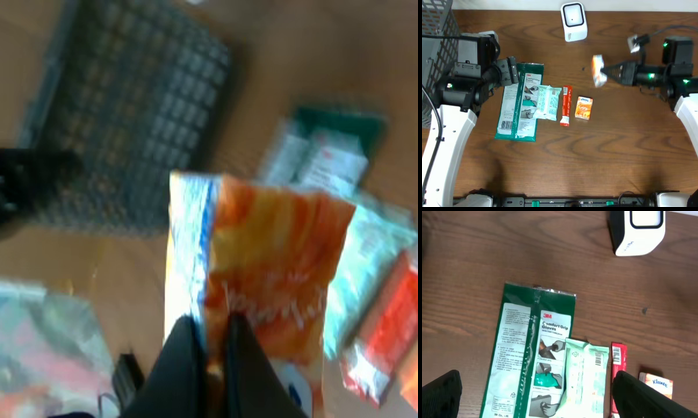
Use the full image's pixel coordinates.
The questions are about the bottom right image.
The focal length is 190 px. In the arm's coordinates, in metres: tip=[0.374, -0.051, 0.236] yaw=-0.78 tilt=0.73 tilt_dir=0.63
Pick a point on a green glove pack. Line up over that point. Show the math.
Green glove pack: at (534, 349)
Going straight down, the gripper lands at: (514, 369)
Offset right in the image ≈ 0.033 m
Offset up in the image ≈ 0.034 m
Image right, in the arm's axes = (cos(yaw), sin(yaw)) = (cos(-0.78), sin(-0.78)) = (0.711, -0.703)
Image up, in the arm's axes = (-sin(yaw), cos(yaw)) = (0.703, 0.711)
Move = offset right · image right + offset up · image up = 0.033 · (0.711, -0.703) + 0.034 · (0.703, 0.711) = (0.047, 0.001) m
Goal = tip + move = (0.374, -0.051) + (0.047, 0.001) = (0.421, -0.050) m
Distance to move = √(0.047² + 0.001²) = 0.047 m
Lined up before moving (within 0.02 m)? 0.047 ≥ 0.02, so no
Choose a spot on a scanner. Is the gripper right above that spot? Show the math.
Scanner: at (637, 231)
Going straight down, the gripper lands at: (514, 369)
Offset right in the image ≈ 0.222 m
Offset up in the image ≈ 0.256 m
Image right, in the arm's axes = (cos(yaw), sin(yaw)) = (cos(-0.78), sin(-0.78)) = (0.711, -0.703)
Image up, in the arm's axes = (-sin(yaw), cos(yaw)) = (0.703, 0.711)
Move = offset right · image right + offset up · image up = 0.222 · (0.711, -0.703) + 0.256 · (0.703, 0.711) = (0.338, 0.026) m
Goal = tip + move = (0.374, -0.051) + (0.338, 0.026) = (0.712, -0.025) m
Distance to move = √(0.338² + 0.026²) = 0.339 m
Lined up (within 0.02 m)? 0.339 ≥ 0.02, so no
